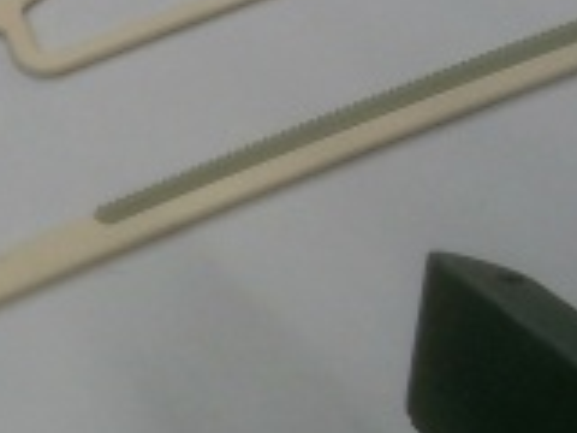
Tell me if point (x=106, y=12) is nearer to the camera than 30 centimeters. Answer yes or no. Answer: yes
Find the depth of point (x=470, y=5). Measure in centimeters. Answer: about 22.6 centimeters
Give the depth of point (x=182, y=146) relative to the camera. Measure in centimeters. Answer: about 20.0 centimeters
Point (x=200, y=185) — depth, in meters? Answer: about 0.195 meters
